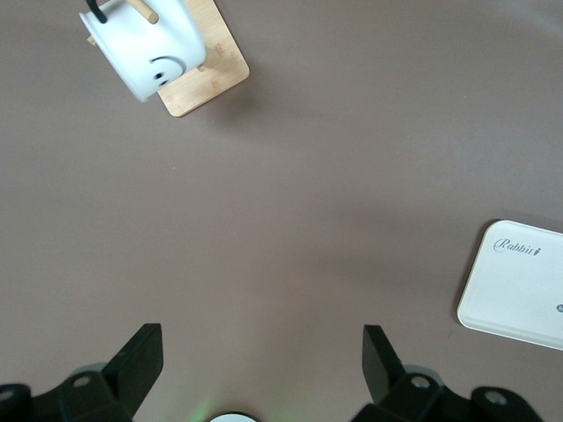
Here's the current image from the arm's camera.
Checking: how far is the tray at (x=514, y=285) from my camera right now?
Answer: About 64.4 centimetres.
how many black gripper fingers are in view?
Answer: two
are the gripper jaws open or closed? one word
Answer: Open
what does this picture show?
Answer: A brownish-grey surface with a white cup-like container with a face on it by a wooden board at the top left, a white rounded case marked "Rabbit" at the right, and two black gripper fingers with part of a white round object between them at the bottom.
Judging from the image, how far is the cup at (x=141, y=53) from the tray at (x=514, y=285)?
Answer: About 71.8 centimetres.
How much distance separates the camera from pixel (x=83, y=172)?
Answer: About 63.3 centimetres.
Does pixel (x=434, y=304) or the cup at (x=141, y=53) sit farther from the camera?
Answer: Pixel (x=434, y=304).
